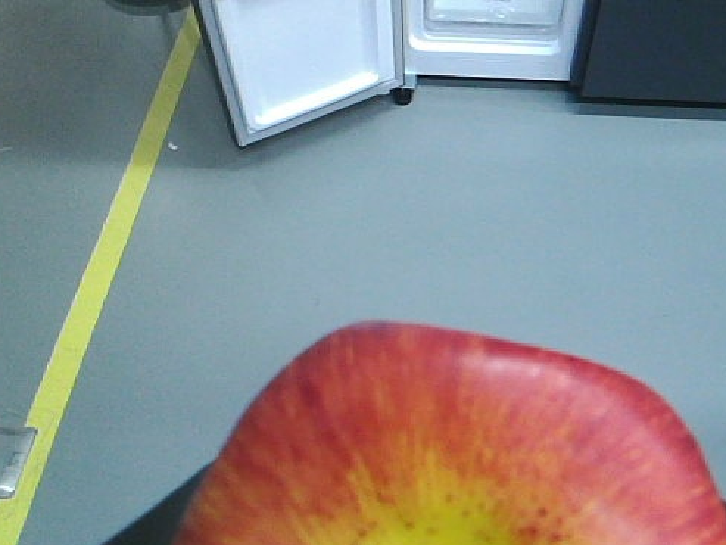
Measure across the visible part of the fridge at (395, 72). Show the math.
Real size ~ 75.3 cm
Edge pixels: (218, 72), (569, 72)
Size in the image = 569 - 218 = 351 px
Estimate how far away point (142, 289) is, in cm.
132.2
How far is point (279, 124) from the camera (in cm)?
145.5
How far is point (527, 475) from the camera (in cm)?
8.6
